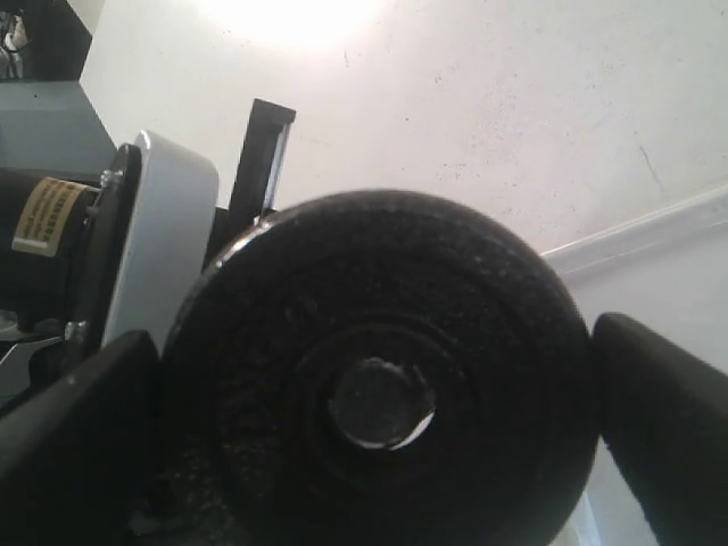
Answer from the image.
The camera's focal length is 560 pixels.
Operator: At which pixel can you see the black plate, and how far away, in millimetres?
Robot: column 375, row 341, 102 mm
